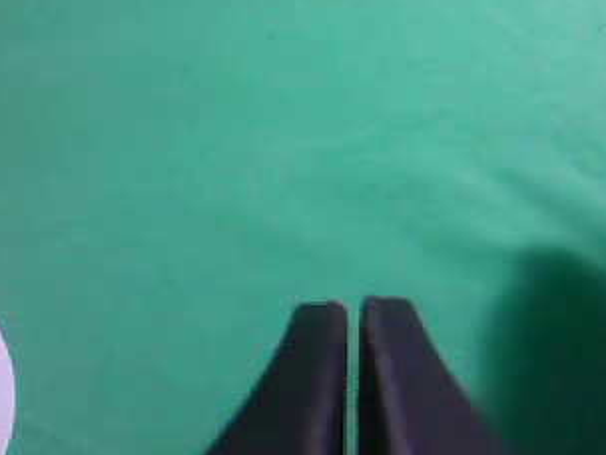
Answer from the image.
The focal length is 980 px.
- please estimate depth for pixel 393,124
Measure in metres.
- 0.432 metres
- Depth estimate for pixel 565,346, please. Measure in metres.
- 0.390 metres
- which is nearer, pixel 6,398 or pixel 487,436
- Pixel 487,436
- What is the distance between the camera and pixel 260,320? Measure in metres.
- 0.390 metres
